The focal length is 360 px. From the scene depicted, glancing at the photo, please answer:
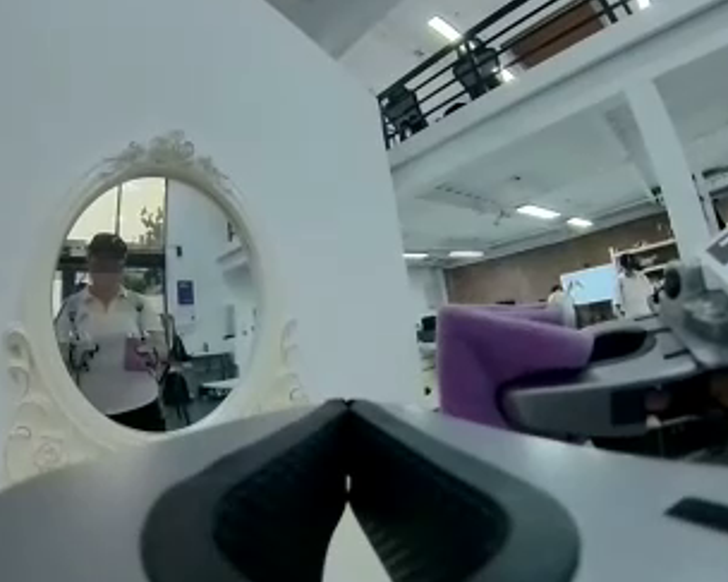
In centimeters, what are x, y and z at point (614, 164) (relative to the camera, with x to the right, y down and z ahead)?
(279.5, -128.0, 342.0)

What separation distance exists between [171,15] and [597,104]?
2560 millimetres

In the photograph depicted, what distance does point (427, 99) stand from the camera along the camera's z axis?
3.239 m

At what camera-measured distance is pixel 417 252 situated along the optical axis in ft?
17.655

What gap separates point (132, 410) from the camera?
637 millimetres

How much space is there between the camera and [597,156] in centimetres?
320.0

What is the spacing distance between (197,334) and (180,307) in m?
0.071

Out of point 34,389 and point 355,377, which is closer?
point 34,389

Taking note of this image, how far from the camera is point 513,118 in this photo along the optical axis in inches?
98.84

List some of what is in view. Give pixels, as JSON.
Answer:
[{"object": "cloth", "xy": [494, 355]}, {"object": "oval mirror", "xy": [144, 305]}]

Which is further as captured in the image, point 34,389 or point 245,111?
point 245,111

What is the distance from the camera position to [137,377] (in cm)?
66.0

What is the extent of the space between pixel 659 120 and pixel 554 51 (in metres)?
1.075

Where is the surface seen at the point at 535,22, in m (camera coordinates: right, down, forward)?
(1.508, -2.174, 2.373)

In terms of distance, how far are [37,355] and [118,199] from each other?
0.360 meters

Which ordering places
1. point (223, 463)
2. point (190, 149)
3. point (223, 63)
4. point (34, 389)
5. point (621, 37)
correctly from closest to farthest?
point (223, 463) < point (34, 389) < point (190, 149) < point (223, 63) < point (621, 37)

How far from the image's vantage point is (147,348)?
68.7cm

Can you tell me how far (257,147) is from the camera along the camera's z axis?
0.905m
